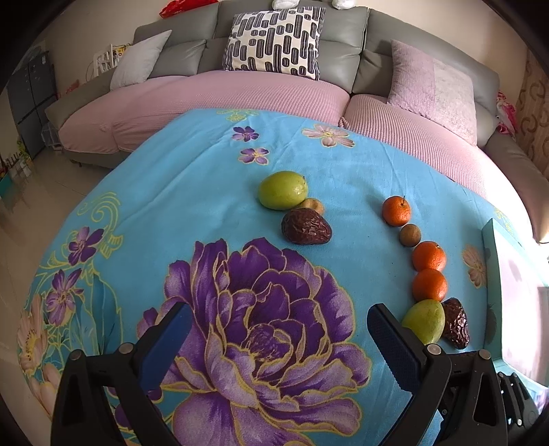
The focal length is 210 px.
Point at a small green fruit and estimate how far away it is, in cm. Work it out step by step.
Location: (284, 189)
Edges: (258, 190), (307, 190)
Size in the image = 307 − 258 = 49 px
True size ≈ 4.8 cm
Depth = focal length × true size / size in the image = 210 × 4.8 / 49 = 20.6 cm
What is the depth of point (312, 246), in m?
0.190
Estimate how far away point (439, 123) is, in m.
0.491
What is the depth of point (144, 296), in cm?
14.4
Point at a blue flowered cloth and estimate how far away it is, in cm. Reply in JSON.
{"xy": [279, 360], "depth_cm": 13.0}
